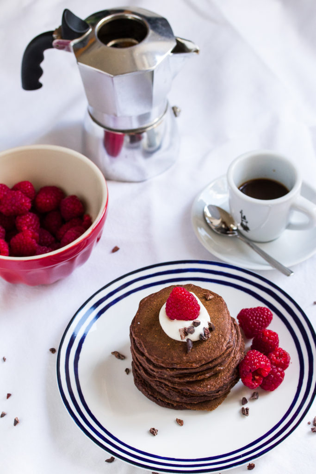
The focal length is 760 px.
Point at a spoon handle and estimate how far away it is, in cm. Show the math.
Pixel: (265, 256)
Endpoints: (237, 233), (290, 275)
Apparent size = sqrt((290 - 237)**2 + (275 - 233)**2) = 68 px
Real size ~ 5.4 cm
Distance = focal length * real size / apparent size = 760 * 5.4 / 68 = 60.4 cm
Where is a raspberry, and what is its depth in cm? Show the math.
Pixel: (254, 369)
Endpoints: (249, 387), (258, 351)
Apparent size = sqrt((258 - 249)**2 + (387 - 351)**2) = 37 px
Real size ~ 2.7 cm
Distance = focal length * real size / apparent size = 760 * 2.7 / 37 = 55.5 cm
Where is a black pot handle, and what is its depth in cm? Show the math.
Pixel: (35, 60)
Endpoints: (25, 90), (46, 31)
Apparent size = sqrt((46 - 25)**2 + (90 - 31)**2) = 63 px
Real size ~ 5.3 cm
Distance = focal length * real size / apparent size = 760 * 5.3 / 63 = 63.9 cm
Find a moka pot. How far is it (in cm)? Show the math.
Pixel: (121, 86)
Endpoints: (94, 14), (154, 175)
Apparent size = sqrt((154 - 94)**2 + (175 - 14)**2) = 172 px
Real size ~ 14.3 cm
Distance = focal length * real size / apparent size = 760 * 14.3 / 172 = 63.2 cm
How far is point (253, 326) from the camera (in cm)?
56.5
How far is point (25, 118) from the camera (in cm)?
73.5
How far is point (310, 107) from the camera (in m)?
0.730
